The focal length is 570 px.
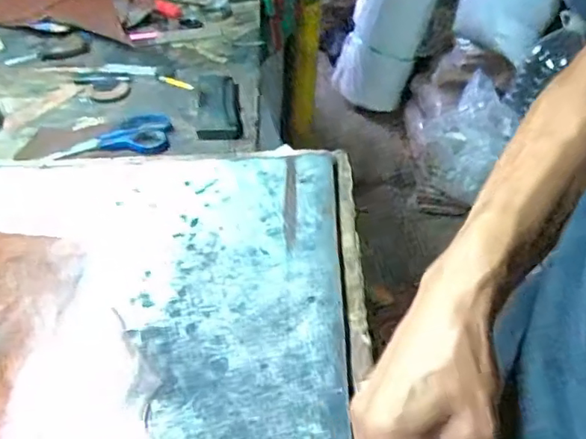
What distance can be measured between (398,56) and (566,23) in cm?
78.8

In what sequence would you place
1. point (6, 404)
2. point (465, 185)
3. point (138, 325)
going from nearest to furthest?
1. point (6, 404)
2. point (138, 325)
3. point (465, 185)

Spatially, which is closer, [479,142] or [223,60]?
[223,60]

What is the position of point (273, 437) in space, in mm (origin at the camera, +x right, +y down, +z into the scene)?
(-14, 163, 427)

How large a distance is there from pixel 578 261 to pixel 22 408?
40.4cm

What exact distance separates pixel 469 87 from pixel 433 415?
1.78m

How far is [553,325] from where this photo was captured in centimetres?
30.6

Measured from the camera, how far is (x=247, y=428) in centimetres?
43.3

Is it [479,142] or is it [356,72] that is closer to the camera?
[479,142]

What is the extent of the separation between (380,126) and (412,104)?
176mm

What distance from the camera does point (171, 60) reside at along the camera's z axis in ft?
3.06

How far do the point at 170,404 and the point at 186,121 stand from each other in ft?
1.35

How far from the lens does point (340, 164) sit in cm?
64.7

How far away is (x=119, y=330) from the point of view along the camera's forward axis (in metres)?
0.50

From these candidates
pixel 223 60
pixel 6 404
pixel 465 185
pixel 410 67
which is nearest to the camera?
pixel 6 404

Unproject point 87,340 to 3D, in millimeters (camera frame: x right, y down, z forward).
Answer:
(-174, 103, 491)

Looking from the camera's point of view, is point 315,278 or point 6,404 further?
point 315,278

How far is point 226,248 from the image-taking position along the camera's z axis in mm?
564

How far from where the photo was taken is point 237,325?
1.637 ft

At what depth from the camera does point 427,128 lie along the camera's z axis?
1978 millimetres

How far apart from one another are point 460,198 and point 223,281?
1.33 m

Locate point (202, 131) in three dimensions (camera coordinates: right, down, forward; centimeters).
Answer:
(-11.6, -11.3, 73.8)

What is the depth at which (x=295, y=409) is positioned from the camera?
0.44 m
